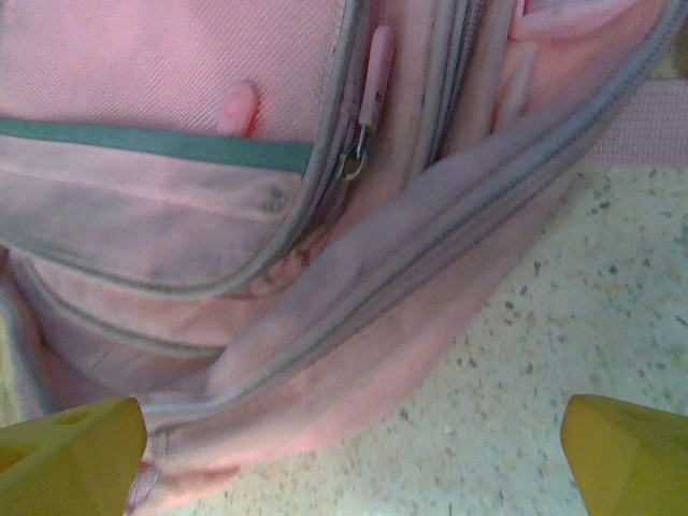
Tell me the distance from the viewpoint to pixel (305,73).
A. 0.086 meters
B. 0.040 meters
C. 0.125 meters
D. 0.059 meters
C. 0.125 meters
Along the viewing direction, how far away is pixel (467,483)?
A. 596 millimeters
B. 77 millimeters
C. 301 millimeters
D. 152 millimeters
D. 152 millimeters
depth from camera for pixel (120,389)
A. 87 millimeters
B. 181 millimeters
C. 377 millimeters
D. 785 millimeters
B. 181 millimeters
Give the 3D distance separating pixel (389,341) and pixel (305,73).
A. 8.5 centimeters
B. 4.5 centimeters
A. 8.5 centimeters
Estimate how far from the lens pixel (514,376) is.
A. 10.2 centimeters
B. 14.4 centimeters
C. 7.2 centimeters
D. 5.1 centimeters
B. 14.4 centimeters
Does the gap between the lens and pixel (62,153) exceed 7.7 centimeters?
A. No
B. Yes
B. Yes
